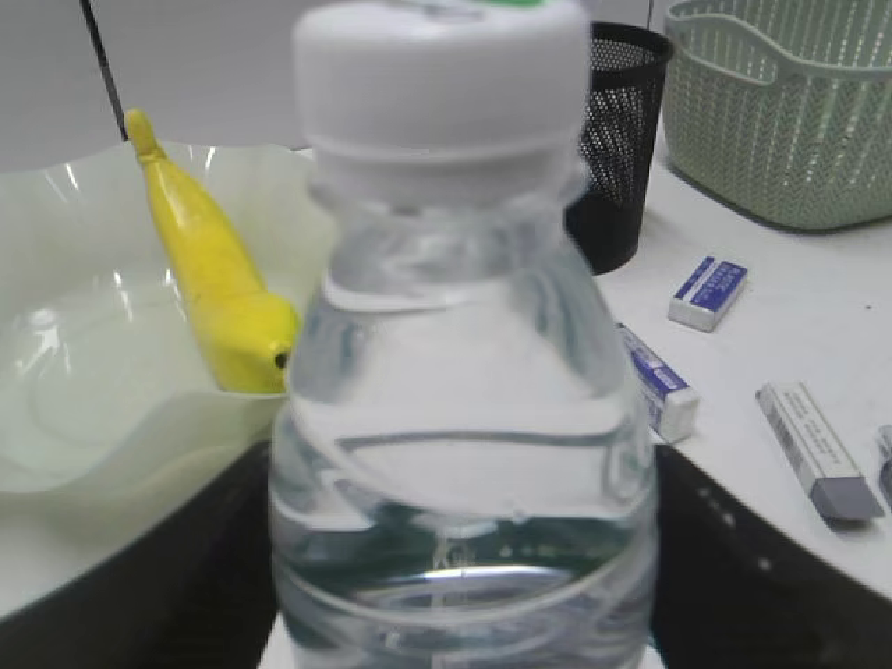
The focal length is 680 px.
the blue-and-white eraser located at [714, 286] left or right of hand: Right.
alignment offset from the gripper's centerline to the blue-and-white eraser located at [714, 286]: 0.116 m to the right; 0.025 m down.
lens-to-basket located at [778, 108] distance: 0.328 m.
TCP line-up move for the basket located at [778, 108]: 0.153 m to the right; 0.047 m up.
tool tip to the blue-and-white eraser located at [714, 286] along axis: 0.192 m.
